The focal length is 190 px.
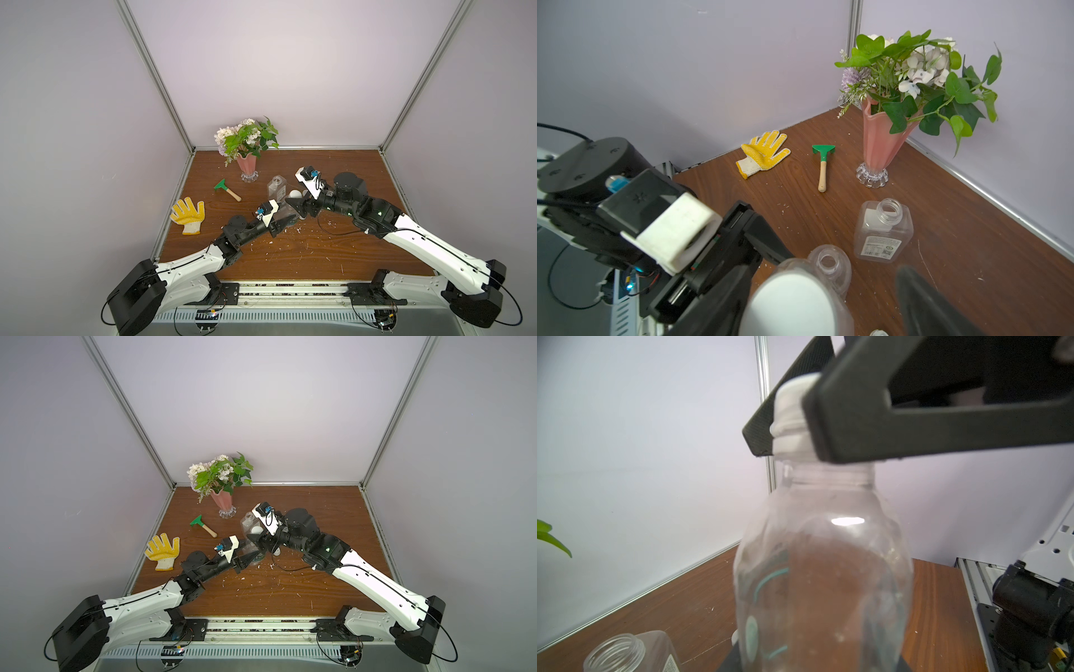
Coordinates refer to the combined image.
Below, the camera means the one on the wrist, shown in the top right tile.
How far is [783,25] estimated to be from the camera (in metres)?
0.559

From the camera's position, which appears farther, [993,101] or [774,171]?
[774,171]

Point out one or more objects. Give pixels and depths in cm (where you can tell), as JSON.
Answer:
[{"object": "square labelled bottle", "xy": [883, 232], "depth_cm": 32.2}, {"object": "loose white cap", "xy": [878, 333]}]

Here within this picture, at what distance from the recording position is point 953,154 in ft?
1.839

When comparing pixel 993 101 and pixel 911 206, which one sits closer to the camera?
pixel 993 101

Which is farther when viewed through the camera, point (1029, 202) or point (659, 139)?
point (659, 139)

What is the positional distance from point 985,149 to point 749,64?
27.00 inches

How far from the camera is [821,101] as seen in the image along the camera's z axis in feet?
2.623

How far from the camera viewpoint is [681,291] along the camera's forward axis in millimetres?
149

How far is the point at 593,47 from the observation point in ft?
1.290

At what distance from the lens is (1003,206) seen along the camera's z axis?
48.8 centimetres

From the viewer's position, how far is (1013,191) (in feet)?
1.517

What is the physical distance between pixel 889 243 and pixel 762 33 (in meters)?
0.600

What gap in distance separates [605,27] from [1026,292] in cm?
98.6

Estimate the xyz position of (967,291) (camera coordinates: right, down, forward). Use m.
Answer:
(0.303, 0.228, 0.375)

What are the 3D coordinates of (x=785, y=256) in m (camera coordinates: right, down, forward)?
(-0.026, 0.074, 0.171)

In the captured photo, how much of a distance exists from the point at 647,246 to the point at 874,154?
43.9 cm

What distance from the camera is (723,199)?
1.697 ft
